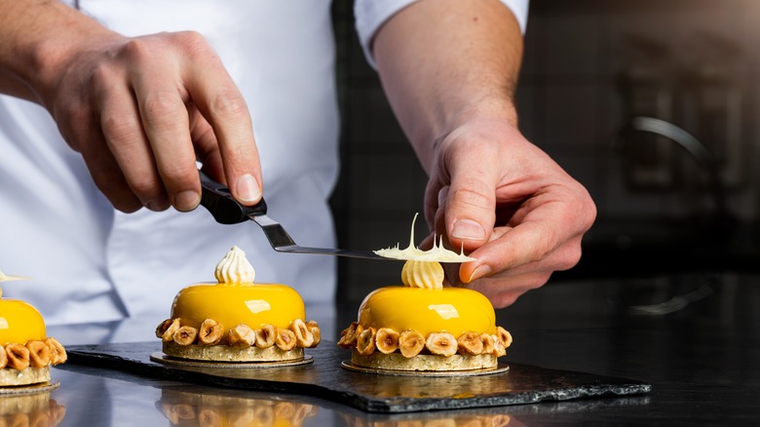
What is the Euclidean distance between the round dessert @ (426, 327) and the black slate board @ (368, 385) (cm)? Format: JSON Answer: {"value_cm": 7.8}
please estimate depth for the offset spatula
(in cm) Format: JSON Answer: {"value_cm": 92.9}
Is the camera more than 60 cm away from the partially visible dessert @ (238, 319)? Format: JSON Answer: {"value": true}
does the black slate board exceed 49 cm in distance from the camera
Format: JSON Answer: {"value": true}
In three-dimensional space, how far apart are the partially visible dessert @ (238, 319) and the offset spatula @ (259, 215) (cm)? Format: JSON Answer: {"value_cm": 6.0}
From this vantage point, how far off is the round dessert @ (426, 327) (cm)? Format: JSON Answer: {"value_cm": 87.7}
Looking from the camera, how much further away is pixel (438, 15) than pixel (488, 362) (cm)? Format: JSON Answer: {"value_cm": 31.3}
